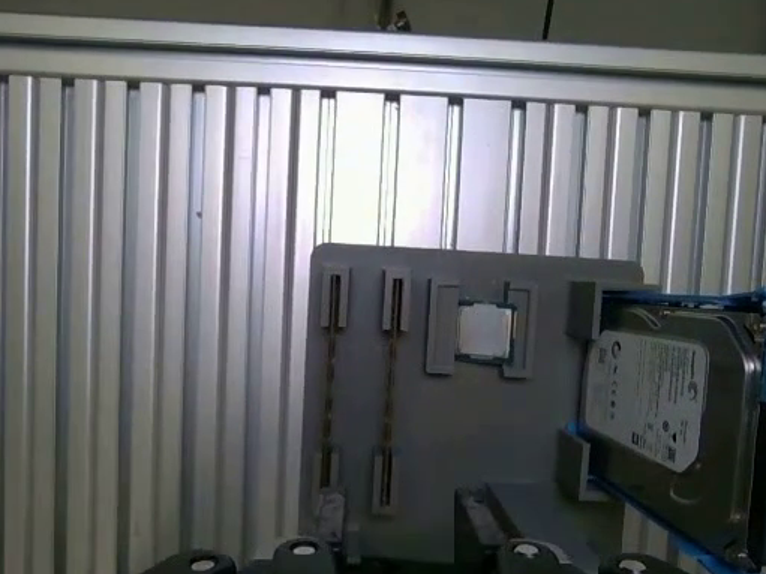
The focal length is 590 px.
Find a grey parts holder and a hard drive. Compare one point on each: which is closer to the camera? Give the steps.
Grey parts holder: pixel (469, 420), depth ≈ 37.0 cm
Hard drive: pixel (690, 375), depth ≈ 25.8 cm
Comparison: 25.8 < 37.0
Closer: hard drive
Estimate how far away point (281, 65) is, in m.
0.362
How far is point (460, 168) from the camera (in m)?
0.368
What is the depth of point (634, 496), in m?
0.299
